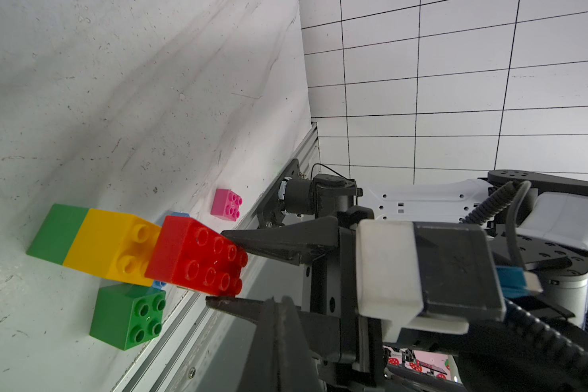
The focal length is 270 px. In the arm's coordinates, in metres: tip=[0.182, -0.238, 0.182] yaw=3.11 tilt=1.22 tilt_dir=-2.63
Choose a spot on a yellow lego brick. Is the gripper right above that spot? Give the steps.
Yellow lego brick: pixel (115, 241)
Spot straight below the gripper: (85, 268)
Offset right in the image ≈ 0.009 m
Offset up in the image ≈ 0.011 m
Image right, in the arm's axes = (cos(yaw), sin(yaw)) = (cos(3.11), sin(3.11)) = (-1.000, 0.032)
Image up, in the arm's axes = (-sin(yaw), cos(yaw)) = (-0.032, -1.000)
Move = offset right × image right + offset up × image up = 0.009 × (-1.000, 0.032) + 0.011 × (-0.032, -1.000) = (-0.009, -0.011) m
Goal = tip + move = (0.182, -0.238) + (-0.009, -0.011) = (0.173, -0.249) m
Length of the move = √((-0.009)² + (-0.011)²) = 0.014 m
Lined up (within 0.02 m)? 0.014 < 0.02, so yes
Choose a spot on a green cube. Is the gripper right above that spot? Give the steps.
Green cube: pixel (125, 324)
Spot straight below the gripper: (85, 268)
Offset right in the image ≈ 0.047 m
Offset up in the image ≈ -0.055 m
Image right, in the arm's axes = (cos(yaw), sin(yaw)) = (cos(3.11), sin(3.11)) = (-1.000, 0.032)
Image up, in the arm's axes = (-sin(yaw), cos(yaw)) = (-0.032, -1.000)
Move = offset right × image right + offset up × image up = 0.047 × (-1.000, 0.032) + (-0.055) × (-0.032, -1.000) = (-0.045, 0.057) m
Goal = tip + move = (0.182, -0.238) + (-0.045, 0.057) = (0.137, -0.181) m
Length of the move = √((-0.045)² + 0.057²) = 0.073 m
Lined up (within 0.02 m)? 0.073 ≥ 0.02, so no
